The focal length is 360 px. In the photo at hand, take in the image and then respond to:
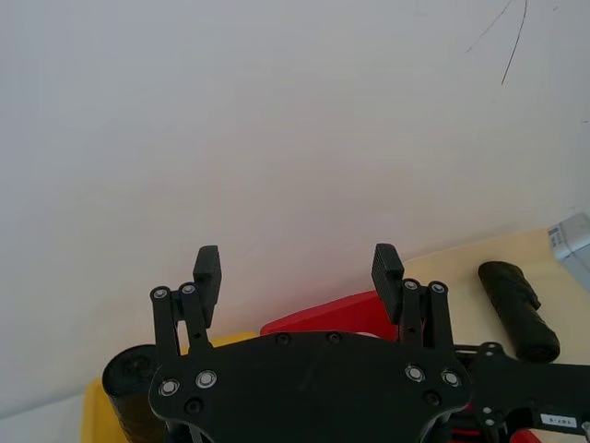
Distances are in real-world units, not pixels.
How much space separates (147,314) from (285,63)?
0.326 meters

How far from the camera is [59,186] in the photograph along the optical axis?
337 mm

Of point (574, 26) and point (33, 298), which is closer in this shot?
point (33, 298)

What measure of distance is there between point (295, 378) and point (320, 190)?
14.01 inches

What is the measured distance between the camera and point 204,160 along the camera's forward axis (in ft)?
1.239

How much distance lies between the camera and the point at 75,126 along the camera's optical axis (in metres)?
0.321

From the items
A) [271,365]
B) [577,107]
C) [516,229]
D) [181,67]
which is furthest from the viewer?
[516,229]

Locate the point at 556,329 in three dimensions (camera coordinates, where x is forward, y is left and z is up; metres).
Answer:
(0.530, -0.387, -0.156)

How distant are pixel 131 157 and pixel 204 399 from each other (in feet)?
1.001

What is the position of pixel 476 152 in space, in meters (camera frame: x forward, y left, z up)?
(0.514, -0.259, 0.100)

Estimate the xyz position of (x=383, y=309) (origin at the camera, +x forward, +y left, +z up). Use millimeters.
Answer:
(498, -122, -119)

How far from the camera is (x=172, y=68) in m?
0.327

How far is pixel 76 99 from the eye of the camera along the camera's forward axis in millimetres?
312

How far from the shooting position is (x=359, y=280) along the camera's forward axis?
54.8 centimetres

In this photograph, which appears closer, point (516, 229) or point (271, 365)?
point (271, 365)

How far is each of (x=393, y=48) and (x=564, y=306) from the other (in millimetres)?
481

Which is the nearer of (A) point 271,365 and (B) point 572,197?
(A) point 271,365

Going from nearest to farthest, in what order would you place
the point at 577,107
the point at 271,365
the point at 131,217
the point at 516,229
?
the point at 271,365 < the point at 131,217 < the point at 577,107 < the point at 516,229

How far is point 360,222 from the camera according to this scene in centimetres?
49.8

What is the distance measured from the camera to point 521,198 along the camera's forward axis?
601 mm

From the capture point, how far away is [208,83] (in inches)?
13.54

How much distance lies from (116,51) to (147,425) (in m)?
0.299

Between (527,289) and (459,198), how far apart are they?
172 millimetres
